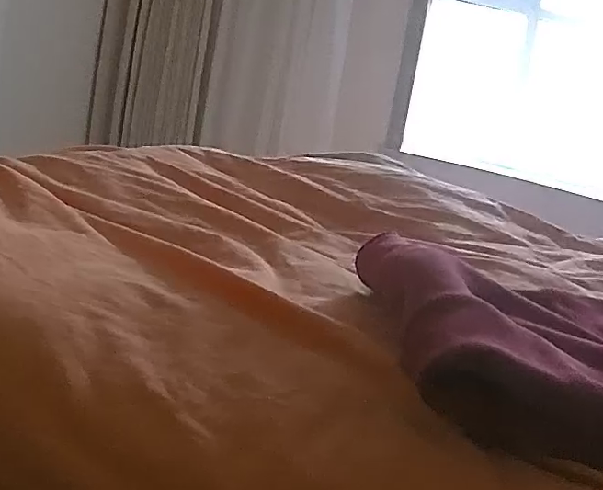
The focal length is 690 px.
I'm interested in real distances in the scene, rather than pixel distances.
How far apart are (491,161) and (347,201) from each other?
9.598ft

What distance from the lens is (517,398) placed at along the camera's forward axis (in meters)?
0.314

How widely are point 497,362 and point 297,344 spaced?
12.5 cm

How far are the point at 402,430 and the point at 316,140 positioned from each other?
2.766 meters

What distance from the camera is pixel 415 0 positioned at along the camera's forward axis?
2.983 m

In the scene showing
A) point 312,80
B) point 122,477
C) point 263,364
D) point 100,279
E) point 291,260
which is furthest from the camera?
point 312,80

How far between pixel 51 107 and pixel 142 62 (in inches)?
19.72

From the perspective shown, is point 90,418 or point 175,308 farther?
point 175,308

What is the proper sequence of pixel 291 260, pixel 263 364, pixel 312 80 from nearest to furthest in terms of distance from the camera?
pixel 263 364 < pixel 291 260 < pixel 312 80

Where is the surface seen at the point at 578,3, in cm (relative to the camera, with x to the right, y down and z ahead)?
(152.1, -138.9, 346.6)

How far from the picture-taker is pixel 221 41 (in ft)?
9.961

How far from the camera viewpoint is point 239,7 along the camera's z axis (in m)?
2.999

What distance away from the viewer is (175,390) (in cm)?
34.2

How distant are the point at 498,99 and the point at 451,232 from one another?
297.2cm

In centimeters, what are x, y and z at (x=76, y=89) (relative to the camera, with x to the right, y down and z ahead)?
(-100.2, -72.7, 296.7)

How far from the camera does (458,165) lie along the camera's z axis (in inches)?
121.12

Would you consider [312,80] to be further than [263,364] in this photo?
Yes

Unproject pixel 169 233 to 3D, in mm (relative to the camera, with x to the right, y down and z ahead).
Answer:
(-116, -12, 607)

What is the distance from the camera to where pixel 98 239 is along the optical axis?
53.7cm

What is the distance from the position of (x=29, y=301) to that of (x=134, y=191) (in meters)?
0.312

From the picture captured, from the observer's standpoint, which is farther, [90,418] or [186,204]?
[186,204]

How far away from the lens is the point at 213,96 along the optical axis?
3079 millimetres

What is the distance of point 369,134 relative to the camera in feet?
10.214
